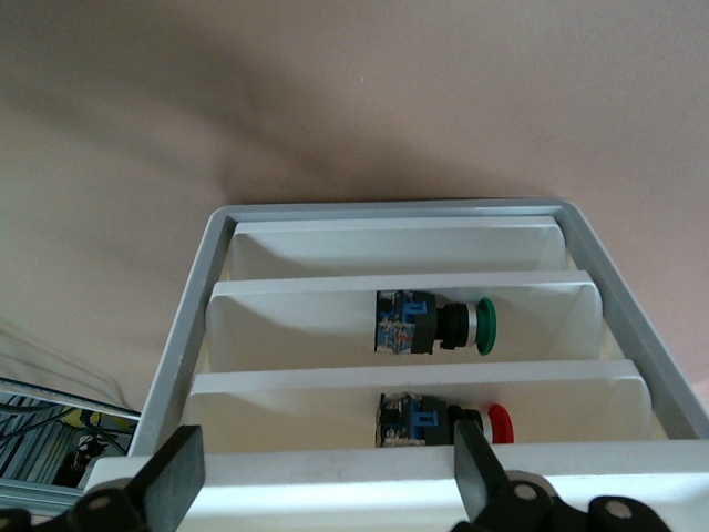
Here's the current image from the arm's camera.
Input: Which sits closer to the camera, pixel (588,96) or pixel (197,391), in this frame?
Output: pixel (197,391)
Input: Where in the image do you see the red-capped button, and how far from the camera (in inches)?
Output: (444,423), 9.6 in
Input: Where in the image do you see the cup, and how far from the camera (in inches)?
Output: No cup visible.
